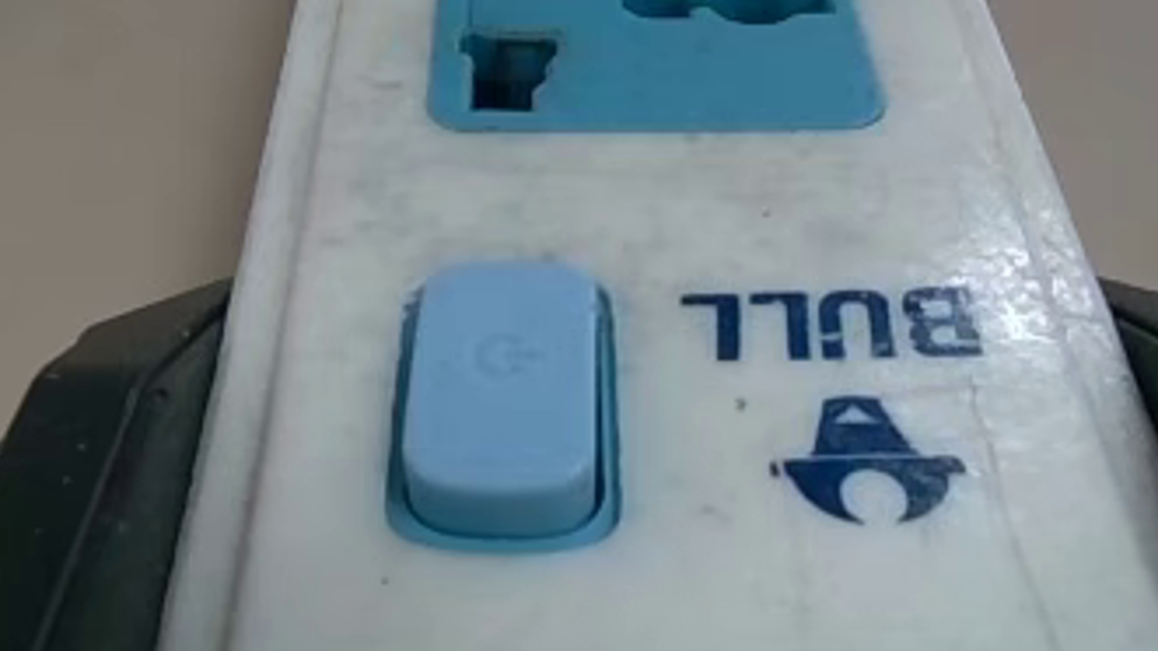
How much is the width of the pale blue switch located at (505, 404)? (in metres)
about 0.012 metres

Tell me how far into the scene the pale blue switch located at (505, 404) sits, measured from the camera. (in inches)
about 3.0 inches

